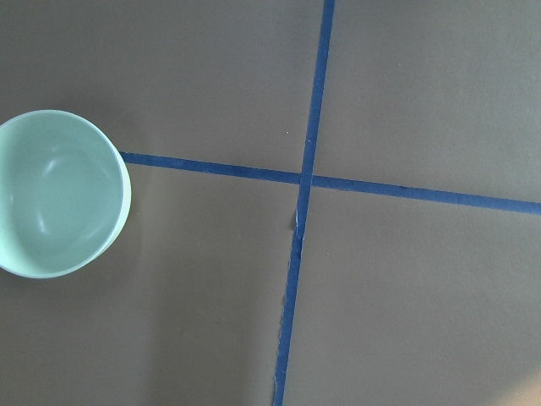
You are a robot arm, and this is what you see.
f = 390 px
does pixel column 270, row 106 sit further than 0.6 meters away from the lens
no
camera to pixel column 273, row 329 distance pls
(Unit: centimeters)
approximately 35.1 centimeters
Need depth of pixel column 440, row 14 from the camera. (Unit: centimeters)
approximately 36.5 centimeters
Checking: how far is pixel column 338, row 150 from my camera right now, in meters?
approximately 0.360 meters
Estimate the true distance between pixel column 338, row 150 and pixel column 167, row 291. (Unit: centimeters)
approximately 20.4 centimeters
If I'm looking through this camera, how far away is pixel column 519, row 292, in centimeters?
approximately 34.3 centimeters
